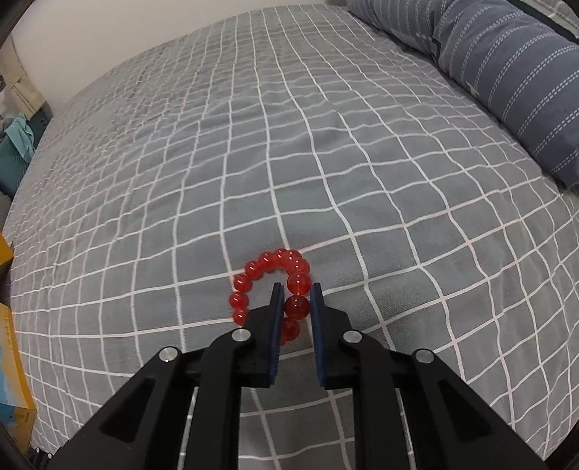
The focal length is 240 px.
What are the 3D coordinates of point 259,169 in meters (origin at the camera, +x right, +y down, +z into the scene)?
(-0.031, -0.066, 0.234)

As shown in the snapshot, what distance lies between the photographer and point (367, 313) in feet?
0.500

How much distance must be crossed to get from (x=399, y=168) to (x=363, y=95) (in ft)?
0.552

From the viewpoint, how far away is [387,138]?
0.777 feet

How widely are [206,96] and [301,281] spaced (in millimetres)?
409

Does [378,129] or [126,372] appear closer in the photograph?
[126,372]

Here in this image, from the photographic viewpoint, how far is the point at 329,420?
0.393ft

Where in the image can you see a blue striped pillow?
(522, 80)

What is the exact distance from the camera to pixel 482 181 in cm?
17.8

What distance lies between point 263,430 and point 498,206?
0.280 meters

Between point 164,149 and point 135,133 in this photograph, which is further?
point 135,133

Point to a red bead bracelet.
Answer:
[270, 269]

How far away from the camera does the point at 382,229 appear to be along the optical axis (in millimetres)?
179

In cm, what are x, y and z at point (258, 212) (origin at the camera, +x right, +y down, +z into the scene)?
(-2.7, -2.0, 20.4)

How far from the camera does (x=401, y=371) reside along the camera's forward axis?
0.064 m

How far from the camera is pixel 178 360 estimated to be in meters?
0.065

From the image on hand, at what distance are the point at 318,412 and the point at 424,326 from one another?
3.74 inches

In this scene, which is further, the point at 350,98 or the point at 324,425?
the point at 350,98

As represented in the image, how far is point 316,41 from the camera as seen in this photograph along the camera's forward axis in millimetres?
460
